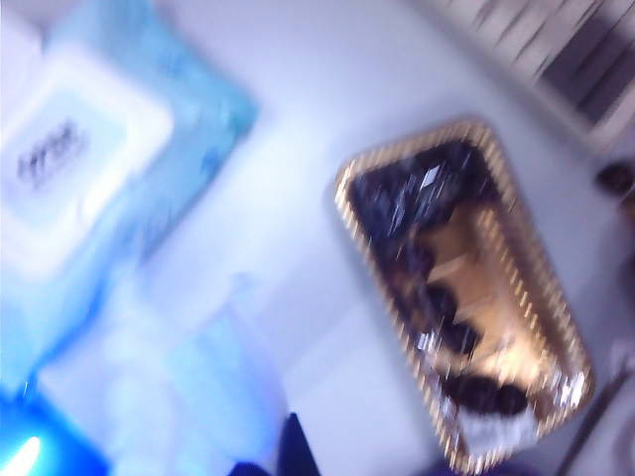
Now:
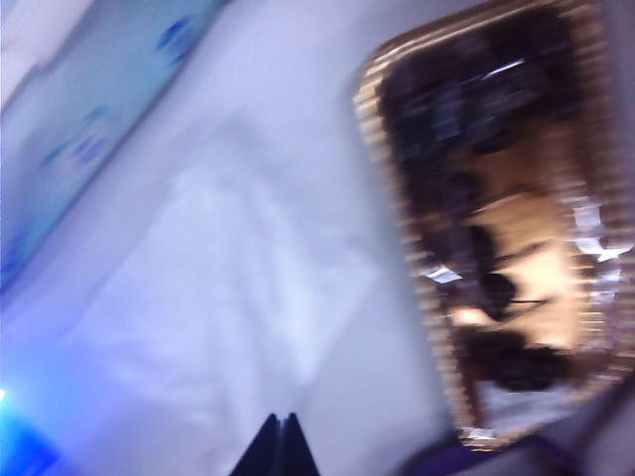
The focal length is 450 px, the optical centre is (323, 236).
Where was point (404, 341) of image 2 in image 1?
[392, 385]
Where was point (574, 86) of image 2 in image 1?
[485, 181]
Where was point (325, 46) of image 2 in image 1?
[309, 169]
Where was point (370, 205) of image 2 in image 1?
[352, 276]
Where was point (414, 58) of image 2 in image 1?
[369, 172]
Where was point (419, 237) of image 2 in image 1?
[391, 295]
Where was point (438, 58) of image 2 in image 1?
[385, 170]
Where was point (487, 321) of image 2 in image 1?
[455, 361]
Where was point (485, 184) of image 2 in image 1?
[435, 254]
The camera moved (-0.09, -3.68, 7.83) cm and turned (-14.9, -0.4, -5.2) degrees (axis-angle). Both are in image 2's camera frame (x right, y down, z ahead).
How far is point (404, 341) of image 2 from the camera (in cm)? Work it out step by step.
Same point in image 1: (392, 385)
Lens distortion: small
Without the rotation = (392, 385) rotated by (14.9, 0.4, 5.2) degrees = (384, 269)
Shift in y = 269 - 341 = -72 px
Pixels from centre = 269 - 236 = 33 px
Depth = (focal length · move down - pixels from centre · move ahead) / shift = (450 · (-3.68) - 33 · 7.83) / (-72) = (-1656 - 258.39) / (-72) = -1914.39 / (-72) = 26.6 cm
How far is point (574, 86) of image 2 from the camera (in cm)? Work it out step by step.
Same point in image 1: (485, 181)
Lens distortion: small
Without the rotation = (485, 181) rotated by (14.9, 0.4, 5.2) degrees = (509, 72)
Shift in x = 509 - 574 = -65 px
Pixels from centre = 509 - 323 = 186 px
Depth = (focal length · move right - pixels from centre · move ahead) / shift = (450 · (-0.09) - 186 · 7.83) / (-65) = (-40.5 - 1456.38) / (-65) = -1496.88 / (-65) = 23.0 cm
